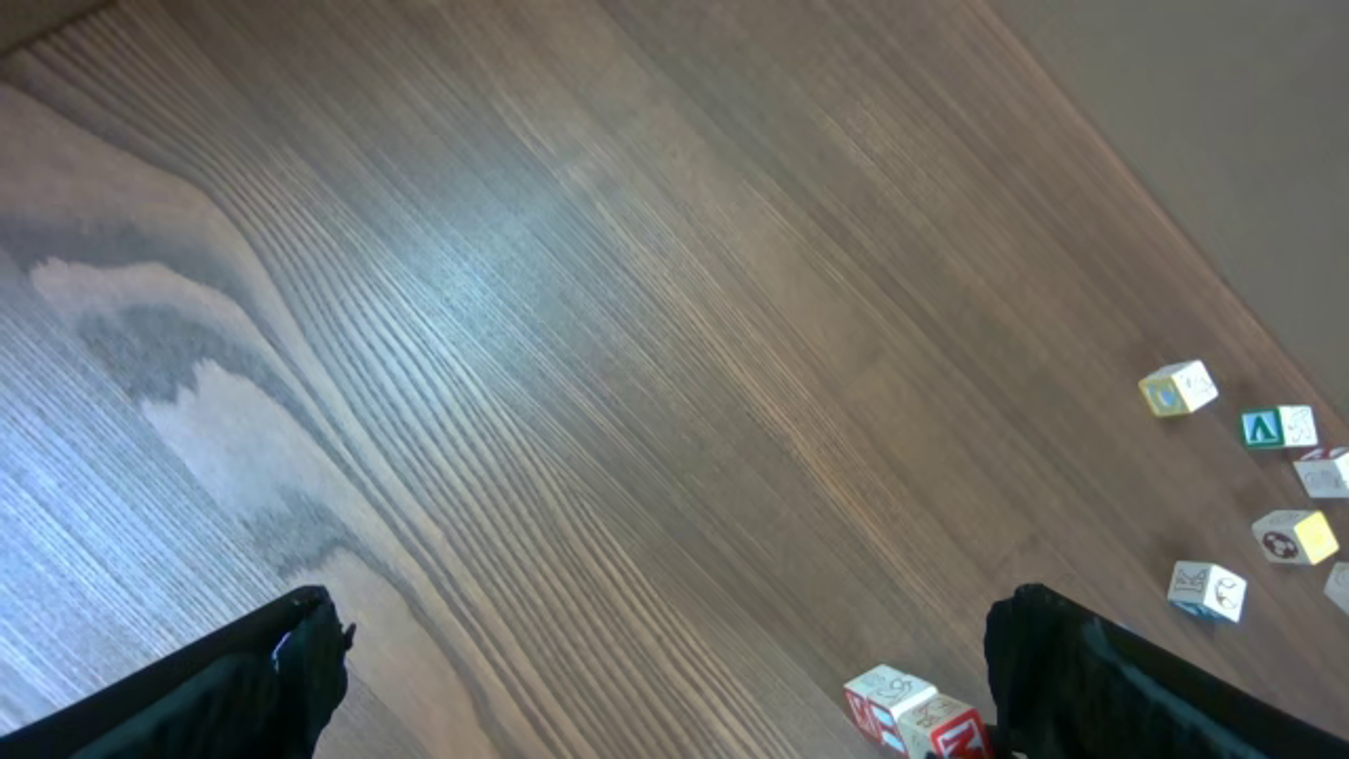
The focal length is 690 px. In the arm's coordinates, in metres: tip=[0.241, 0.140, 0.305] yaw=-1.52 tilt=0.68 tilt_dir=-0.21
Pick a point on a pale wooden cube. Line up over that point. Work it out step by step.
Pale wooden cube: pixel (888, 692)
Going straight down, the gripper lands at: (561, 543)
Gap right in the picture ~ 0.185 m
Gap up in the picture ~ -0.081 m
Picture right, in the arm's axes = (cos(yaw), sin(yaw)) = (cos(-1.52), sin(-1.52)) = (0.051, -0.999)
Picture up, in the arm's axes = (-sin(yaw), cos(yaw)) = (0.999, 0.051)
Move = gap right * picture right + gap up * picture up = 0.185 * (0.051, -0.999) + (-0.081) * (0.999, 0.051) = (-0.071, -0.189) m
Goal = tip + move = (0.241, 0.140) + (-0.071, -0.189) = (0.170, -0.049) m
Distance to move = sqrt((-0.071)**2 + (-0.189)**2) = 0.202 m
Lined up before the move (within 0.02 m)? 0.202 >= 0.02, so no
